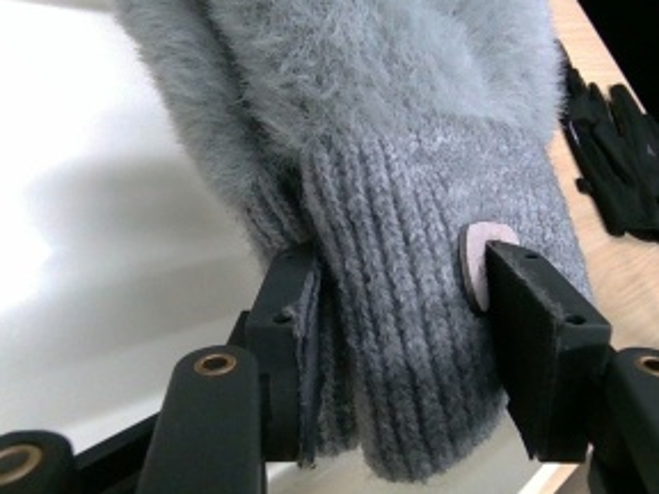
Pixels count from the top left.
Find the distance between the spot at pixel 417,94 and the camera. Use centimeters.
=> 9.8 cm.
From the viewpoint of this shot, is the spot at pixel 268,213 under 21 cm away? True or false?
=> True.
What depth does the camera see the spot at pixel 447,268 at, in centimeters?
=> 9.0 cm.
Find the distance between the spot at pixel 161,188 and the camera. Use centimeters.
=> 21.9 cm.
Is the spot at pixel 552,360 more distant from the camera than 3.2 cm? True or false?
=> True.
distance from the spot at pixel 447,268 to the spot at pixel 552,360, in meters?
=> 0.026 m.
